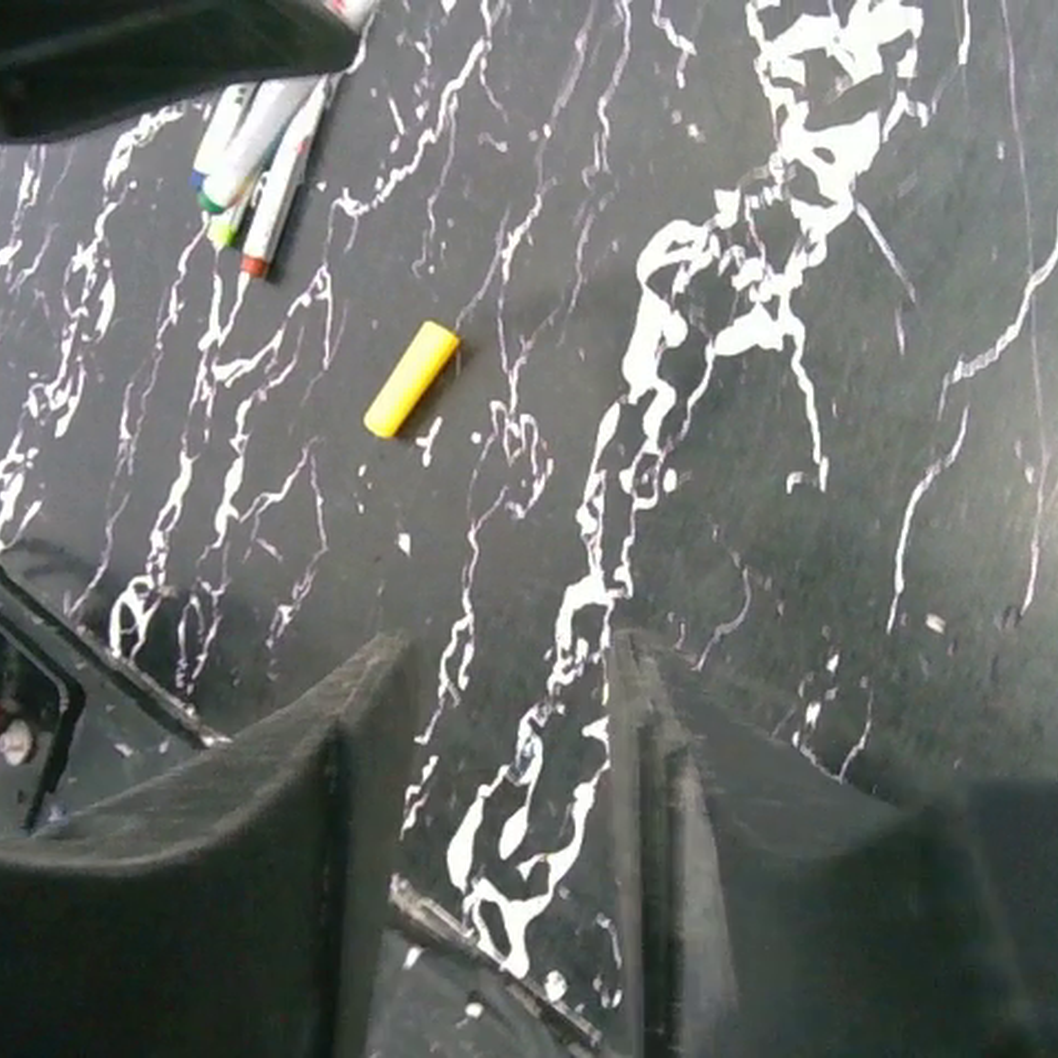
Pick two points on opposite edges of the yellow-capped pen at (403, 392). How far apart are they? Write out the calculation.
Real span ≈ 4.2 cm
Edges: (377, 433), (444, 329)
Span in pixels = √((444 − 377)² + (433 − 329)²) = 124 px
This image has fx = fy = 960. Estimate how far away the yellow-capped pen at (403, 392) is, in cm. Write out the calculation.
Distance from the camera = focal length × real span / span in pixels = 960 × 4.2 / 124 = 32.5 cm
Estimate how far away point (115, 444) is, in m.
0.42
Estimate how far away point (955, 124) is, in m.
0.23
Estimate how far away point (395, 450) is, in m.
0.32
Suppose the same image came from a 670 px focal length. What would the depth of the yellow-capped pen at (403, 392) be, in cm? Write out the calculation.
Distance from the camera = focal length × real span / span in pixels = 670 × 4.2 / 124 = 22.7 cm
